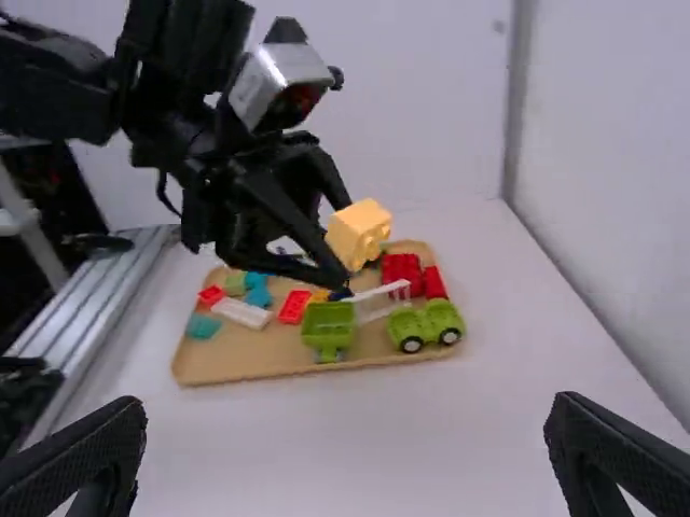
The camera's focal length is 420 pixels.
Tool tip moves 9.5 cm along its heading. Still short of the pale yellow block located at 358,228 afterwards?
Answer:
Yes.
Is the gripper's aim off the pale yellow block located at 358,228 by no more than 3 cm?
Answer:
Yes.
